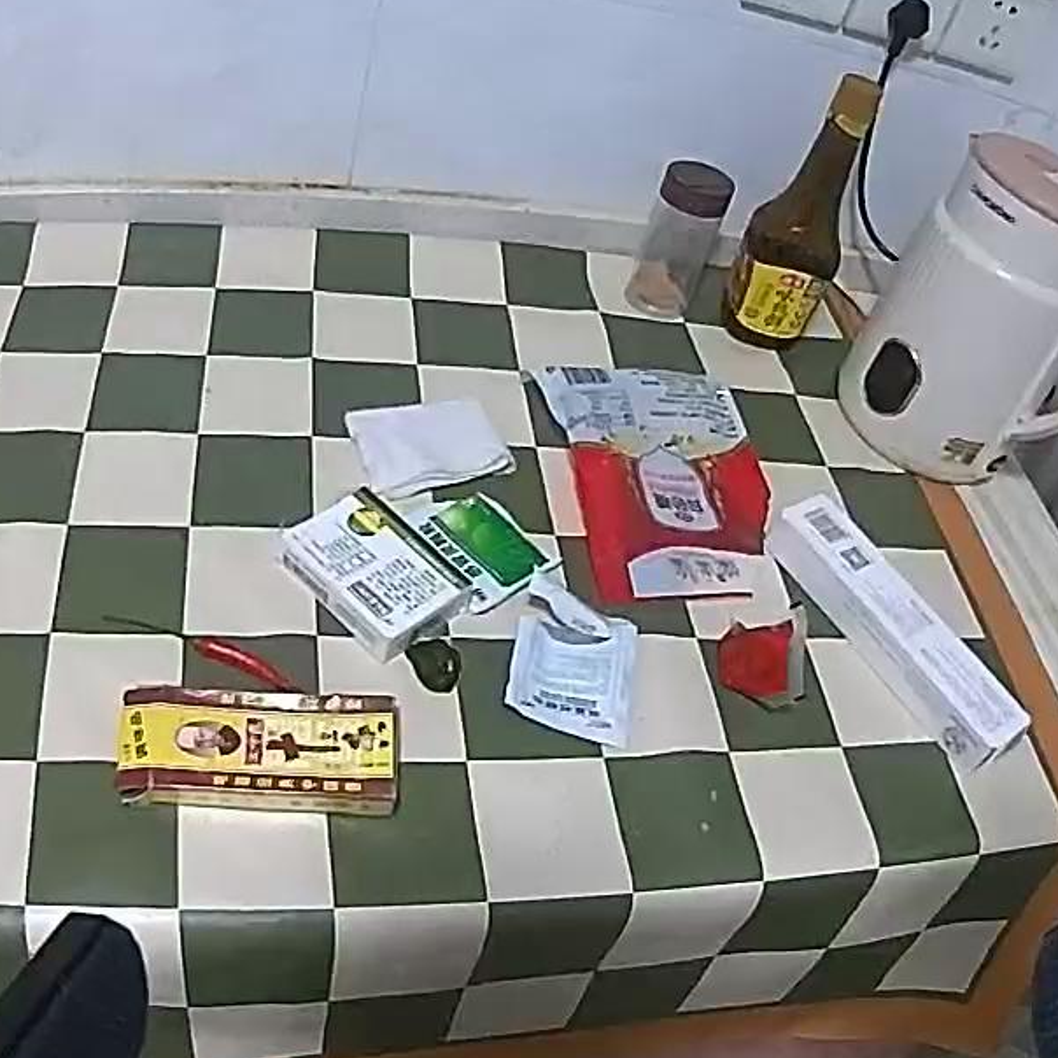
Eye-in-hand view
1. A guess about which side of the white sachet at (x=573, y=673) the white kettle is on turned out incorrect. Which side was guessed, left or right?
Left
2. If you rotated this photo by 180 degrees, would the spice jar be the higher of the two, compared with the red packet at (x=670, y=515)?
No
3. Would the left-right distance between the tissue and the red chili at (x=246, y=659) start shrinking if the tissue rolled toward the left of the picture?
Yes
4. If you scanned the image starting at its right edge, which would you reach last, the sauce bottle at (x=797, y=244) or the tissue?
The tissue
